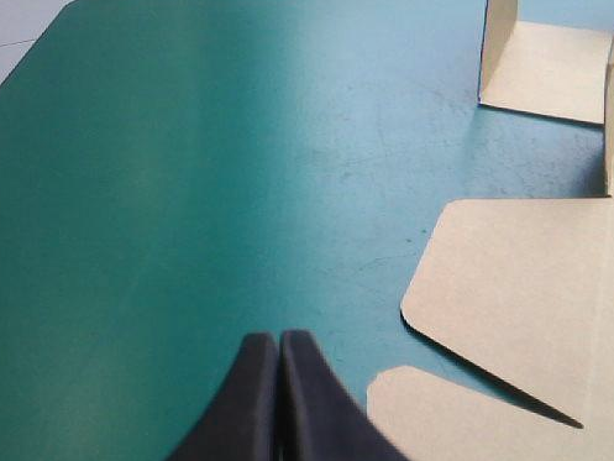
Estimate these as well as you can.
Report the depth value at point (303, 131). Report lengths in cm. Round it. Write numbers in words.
Fifty centimetres.
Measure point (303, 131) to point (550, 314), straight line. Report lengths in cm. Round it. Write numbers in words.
Twenty-four centimetres.
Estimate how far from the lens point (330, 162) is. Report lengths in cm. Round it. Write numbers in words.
Forty-seven centimetres.
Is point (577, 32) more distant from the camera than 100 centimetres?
No.
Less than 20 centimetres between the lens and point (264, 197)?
No.
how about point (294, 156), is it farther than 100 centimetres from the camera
No.
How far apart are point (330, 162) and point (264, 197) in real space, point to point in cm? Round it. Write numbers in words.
Six centimetres.
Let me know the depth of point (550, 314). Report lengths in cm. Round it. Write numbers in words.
Thirty-six centimetres.
